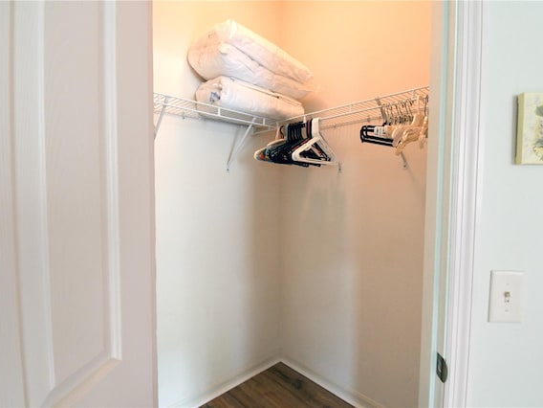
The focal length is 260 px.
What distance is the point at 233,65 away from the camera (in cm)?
140

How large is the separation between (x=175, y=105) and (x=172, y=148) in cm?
25

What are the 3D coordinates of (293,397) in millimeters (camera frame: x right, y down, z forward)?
(151, 1326, 1770)

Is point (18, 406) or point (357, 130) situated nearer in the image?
point (18, 406)

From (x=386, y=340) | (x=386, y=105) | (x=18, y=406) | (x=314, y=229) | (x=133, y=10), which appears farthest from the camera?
(x=314, y=229)

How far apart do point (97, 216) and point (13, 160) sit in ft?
0.47

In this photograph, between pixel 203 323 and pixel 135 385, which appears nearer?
pixel 135 385

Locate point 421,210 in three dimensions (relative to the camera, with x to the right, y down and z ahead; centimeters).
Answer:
(82, 3, 138)

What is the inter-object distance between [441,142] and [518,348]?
1.70 feet

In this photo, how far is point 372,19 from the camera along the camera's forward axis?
5.10 ft

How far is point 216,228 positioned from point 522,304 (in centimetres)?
157

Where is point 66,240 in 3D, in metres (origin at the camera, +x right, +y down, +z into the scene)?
(-0.29, 0.05, 0.38)

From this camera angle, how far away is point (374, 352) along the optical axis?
1.62m

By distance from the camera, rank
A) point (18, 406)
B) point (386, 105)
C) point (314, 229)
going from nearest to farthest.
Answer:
point (18, 406), point (386, 105), point (314, 229)

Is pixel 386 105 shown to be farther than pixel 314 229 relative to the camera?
No

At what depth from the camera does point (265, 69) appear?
1.53 m

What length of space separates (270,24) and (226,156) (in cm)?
111

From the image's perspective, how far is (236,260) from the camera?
6.33 ft

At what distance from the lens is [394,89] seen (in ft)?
4.84

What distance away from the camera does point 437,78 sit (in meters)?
0.61

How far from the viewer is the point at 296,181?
2.01m

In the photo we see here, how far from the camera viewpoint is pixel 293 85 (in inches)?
66.3

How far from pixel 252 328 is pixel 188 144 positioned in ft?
4.77
